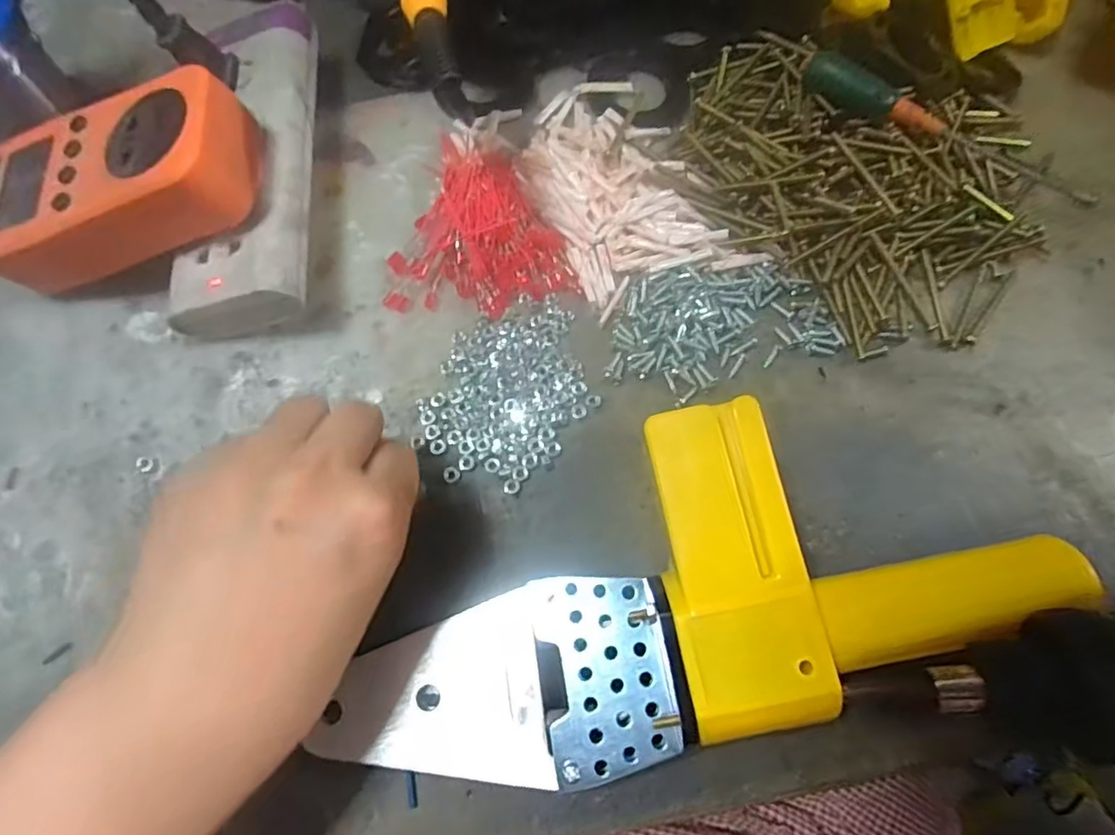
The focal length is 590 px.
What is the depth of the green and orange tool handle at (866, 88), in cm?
30.0
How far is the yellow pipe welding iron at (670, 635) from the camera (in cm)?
21.6
